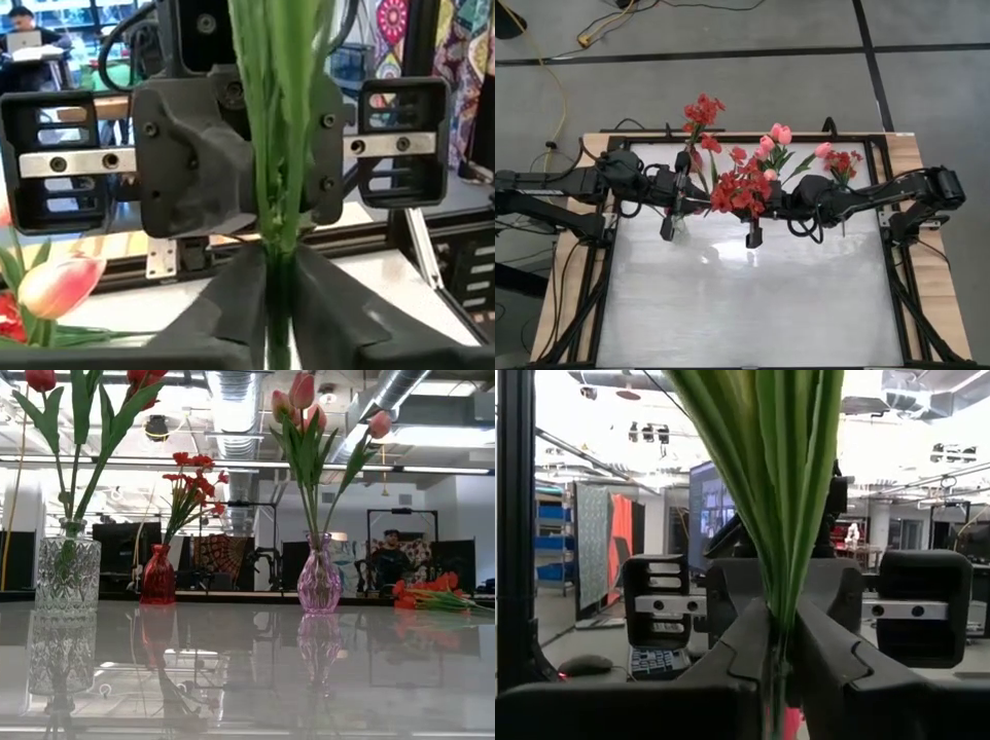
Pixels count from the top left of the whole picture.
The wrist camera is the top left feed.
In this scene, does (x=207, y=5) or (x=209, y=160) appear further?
(x=207, y=5)

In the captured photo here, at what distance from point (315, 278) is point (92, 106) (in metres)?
0.13

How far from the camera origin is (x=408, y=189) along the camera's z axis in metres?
0.19

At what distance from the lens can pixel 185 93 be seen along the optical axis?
0.512ft

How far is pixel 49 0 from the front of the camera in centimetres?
370.0

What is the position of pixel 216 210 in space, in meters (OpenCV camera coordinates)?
(-0.011, 0.009, 0.147)

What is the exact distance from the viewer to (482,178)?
264.5 cm

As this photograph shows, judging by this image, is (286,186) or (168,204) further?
(168,204)

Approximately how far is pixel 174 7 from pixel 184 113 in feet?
0.17

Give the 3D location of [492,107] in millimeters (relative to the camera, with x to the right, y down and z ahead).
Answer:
(1457, -460, 2508)

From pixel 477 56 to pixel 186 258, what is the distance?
99.71 inches

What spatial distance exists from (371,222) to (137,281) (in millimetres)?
442

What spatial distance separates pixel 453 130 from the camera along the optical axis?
111.13 inches

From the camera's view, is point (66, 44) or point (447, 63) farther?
point (66, 44)

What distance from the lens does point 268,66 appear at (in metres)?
0.09

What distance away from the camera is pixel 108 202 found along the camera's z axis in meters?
0.17

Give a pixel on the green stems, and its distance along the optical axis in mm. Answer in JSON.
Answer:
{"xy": [275, 232], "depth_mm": 100}

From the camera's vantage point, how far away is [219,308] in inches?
2.73
